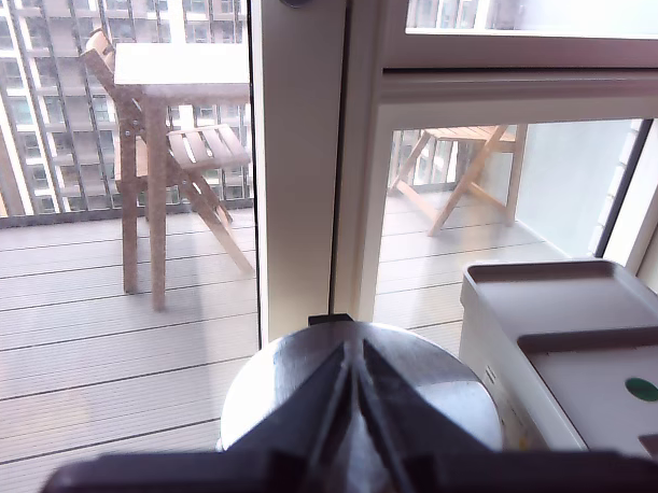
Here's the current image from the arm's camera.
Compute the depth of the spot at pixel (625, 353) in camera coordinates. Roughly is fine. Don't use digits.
twenty-three inches
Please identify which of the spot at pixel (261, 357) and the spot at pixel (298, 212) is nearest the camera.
the spot at pixel (261, 357)
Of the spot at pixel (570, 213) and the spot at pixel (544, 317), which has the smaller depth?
the spot at pixel (544, 317)
